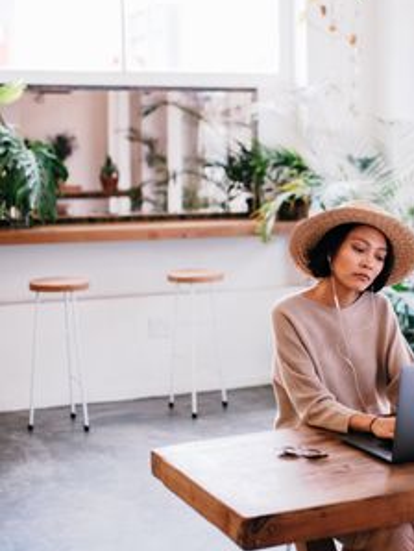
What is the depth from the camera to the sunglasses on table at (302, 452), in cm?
267.0
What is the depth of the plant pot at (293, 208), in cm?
712.5
